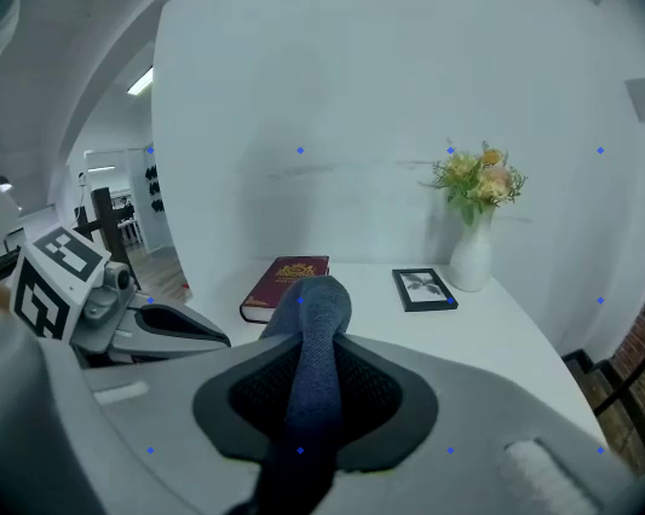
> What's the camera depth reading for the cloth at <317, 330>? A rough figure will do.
10 centimeters
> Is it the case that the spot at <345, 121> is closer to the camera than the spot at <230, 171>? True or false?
true
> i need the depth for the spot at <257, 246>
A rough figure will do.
61 centimeters
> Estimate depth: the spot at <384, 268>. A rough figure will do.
50 centimeters
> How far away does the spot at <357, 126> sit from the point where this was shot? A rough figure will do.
40 centimeters
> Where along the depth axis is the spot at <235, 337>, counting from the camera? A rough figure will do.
31 centimeters
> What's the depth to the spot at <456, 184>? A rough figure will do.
29 centimeters
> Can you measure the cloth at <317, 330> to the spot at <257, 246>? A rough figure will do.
57 centimeters
